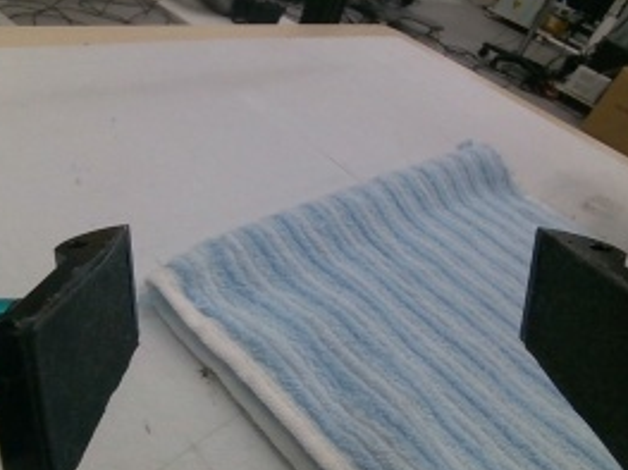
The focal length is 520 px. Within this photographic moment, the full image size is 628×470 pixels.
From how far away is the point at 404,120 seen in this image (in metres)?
0.412

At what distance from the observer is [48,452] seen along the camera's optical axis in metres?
0.065

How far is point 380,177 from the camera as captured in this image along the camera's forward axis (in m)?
0.296

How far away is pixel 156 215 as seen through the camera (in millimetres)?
224

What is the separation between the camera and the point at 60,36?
0.328 m

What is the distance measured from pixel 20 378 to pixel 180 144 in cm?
22.7

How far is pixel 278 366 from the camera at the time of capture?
183 millimetres

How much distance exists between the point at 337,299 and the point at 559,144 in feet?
1.204

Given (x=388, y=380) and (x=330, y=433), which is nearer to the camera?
(x=330, y=433)

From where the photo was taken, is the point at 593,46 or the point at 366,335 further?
the point at 593,46

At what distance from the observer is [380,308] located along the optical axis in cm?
22.7

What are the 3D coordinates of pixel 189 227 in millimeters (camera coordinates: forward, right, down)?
(225, -55, -3)

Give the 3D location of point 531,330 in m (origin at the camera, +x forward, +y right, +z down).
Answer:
(0.104, 0.042, 0.019)

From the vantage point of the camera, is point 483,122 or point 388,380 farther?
point 483,122

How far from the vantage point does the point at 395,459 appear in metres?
0.170

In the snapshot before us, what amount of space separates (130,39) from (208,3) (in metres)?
2.271
